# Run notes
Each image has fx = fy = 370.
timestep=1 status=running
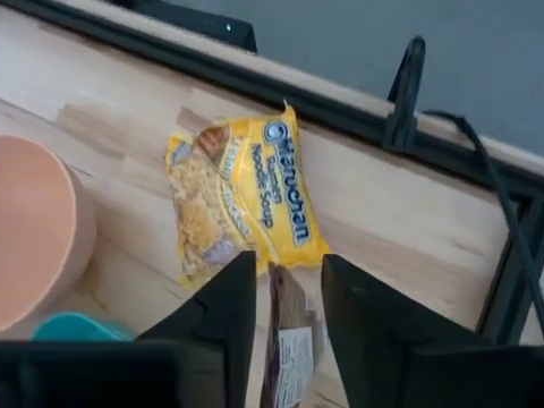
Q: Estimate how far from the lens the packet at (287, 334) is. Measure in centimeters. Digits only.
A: 19.6
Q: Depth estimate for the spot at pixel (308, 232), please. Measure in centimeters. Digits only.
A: 27.8
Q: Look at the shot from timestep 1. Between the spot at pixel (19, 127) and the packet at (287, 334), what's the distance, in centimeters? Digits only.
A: 34.1
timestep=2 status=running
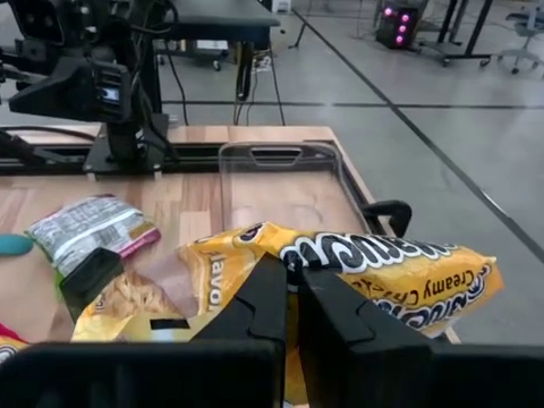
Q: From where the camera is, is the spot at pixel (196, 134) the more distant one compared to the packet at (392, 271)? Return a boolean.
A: True
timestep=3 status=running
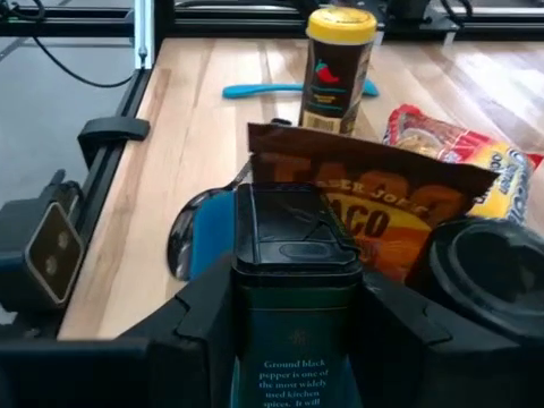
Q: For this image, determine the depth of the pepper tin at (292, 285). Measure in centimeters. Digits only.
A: 8.3
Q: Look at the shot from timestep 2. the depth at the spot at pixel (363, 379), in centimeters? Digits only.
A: 5.3
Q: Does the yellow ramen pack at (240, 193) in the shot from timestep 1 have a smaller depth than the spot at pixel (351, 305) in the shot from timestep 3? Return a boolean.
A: False
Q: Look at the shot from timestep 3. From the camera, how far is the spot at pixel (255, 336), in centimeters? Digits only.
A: 8.5
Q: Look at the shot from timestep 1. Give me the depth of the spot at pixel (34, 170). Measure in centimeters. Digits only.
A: 29.5
